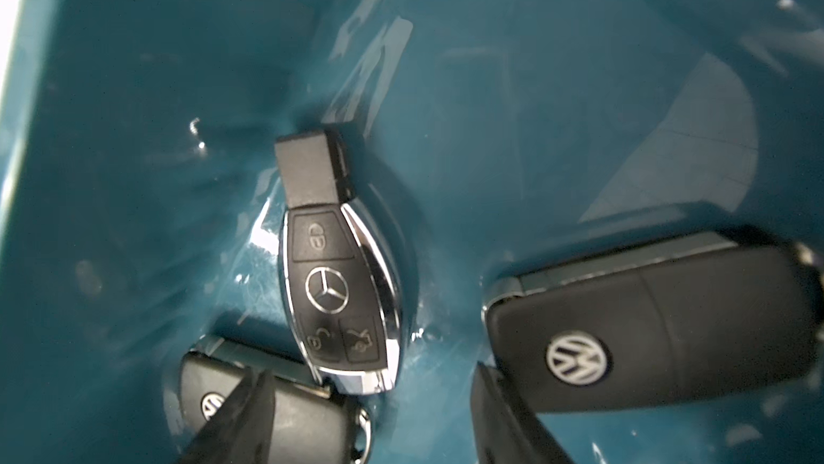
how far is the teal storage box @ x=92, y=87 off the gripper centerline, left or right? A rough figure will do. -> Measured sideways from the fingers, the position of the teal storage box @ x=92, y=87 is 4 centimetres to the left.
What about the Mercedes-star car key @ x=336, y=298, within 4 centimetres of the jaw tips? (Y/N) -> Y.
